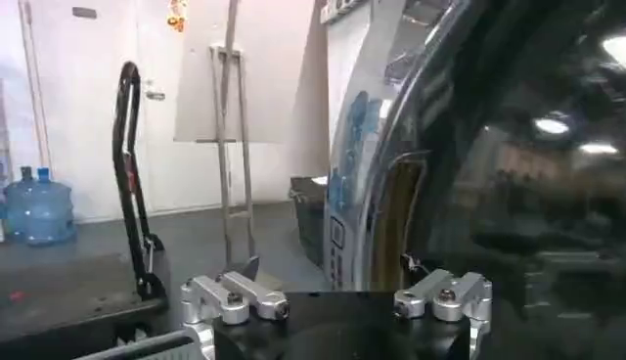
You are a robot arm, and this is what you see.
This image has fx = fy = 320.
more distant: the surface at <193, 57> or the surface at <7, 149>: The surface at <7, 149>.
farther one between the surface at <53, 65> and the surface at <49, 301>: The surface at <53, 65>.
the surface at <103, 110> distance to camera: 8.5 ft.
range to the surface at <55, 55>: 7.9 ft.
